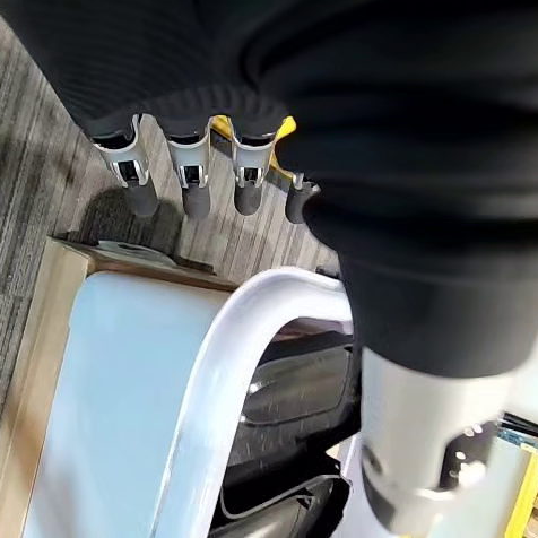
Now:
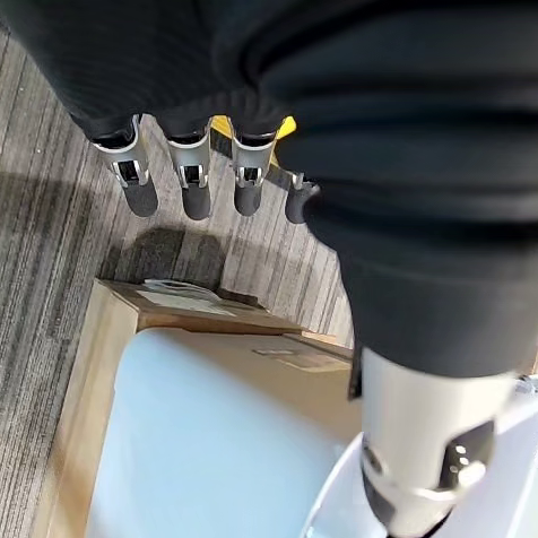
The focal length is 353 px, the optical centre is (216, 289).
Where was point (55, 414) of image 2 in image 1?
[8, 370]
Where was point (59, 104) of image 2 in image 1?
[10, 61]
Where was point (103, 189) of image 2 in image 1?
[55, 149]
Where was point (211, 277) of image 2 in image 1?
[167, 244]
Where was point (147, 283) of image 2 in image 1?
[101, 244]
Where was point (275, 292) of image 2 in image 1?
[229, 262]
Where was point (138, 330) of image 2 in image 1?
[90, 273]
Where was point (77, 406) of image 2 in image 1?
[30, 357]
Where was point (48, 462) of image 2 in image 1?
[1, 418]
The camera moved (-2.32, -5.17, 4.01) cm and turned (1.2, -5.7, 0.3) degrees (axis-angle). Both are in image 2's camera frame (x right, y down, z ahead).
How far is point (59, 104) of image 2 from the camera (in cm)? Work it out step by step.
In image 1: (10, 61)
Lens distortion: small
Without the rotation = (10, 61) rotated by (-1.2, 5.7, -0.3) degrees = (56, 83)
Shift in y = 83 - 104 = -21 px
Pixels from centre = 83 - 289 = -206 px
Depth = (focal length * move down - pixels from centre * move ahead) / shift = (353 * (-5.17) - (-206) * 4.01) / (-21) = (-1825.01 - (-826.06)) / (-21) = -998.95 / (-21) = 47.6 cm
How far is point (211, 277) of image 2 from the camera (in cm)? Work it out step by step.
In image 1: (167, 244)
Lens distortion: small
Without the rotation = (167, 244) rotated by (-1.2, 5.7, -0.3) degrees = (202, 252)
Shift in y = 252 - 277 = -25 px
Pixels from centre = 252 - 289 = -37 px
Depth = (focal length * move down - pixels from centre * move ahead) / shift = (353 * (-5.17) - (-37) * 4.01) / (-25) = (-1825.01 - (-148.37)) / (-25) = -1676.64 / (-25) = 67.1 cm
